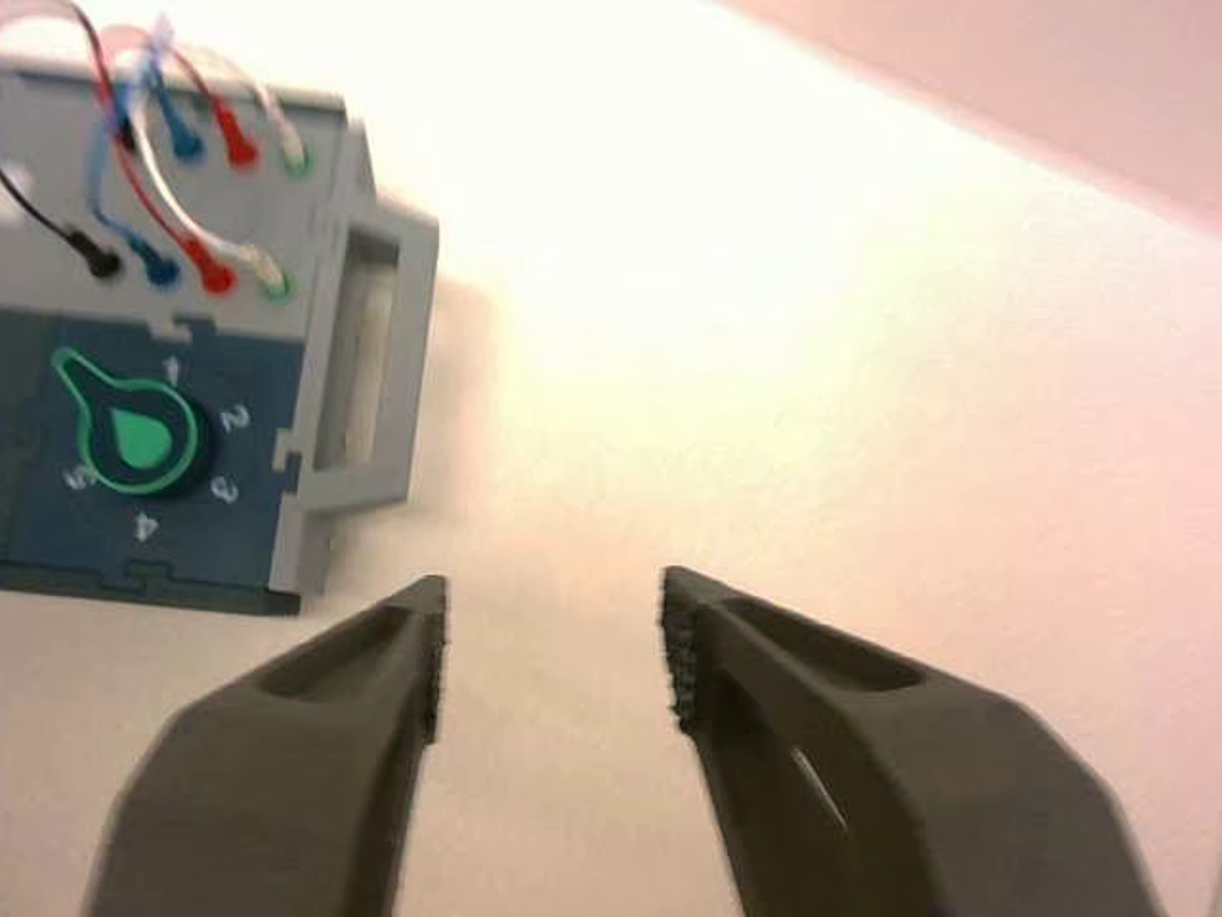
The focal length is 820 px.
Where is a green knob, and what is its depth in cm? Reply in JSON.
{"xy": [140, 425], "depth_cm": 29.7}
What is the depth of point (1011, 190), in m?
0.471
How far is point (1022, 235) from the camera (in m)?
0.465
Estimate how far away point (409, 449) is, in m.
0.327
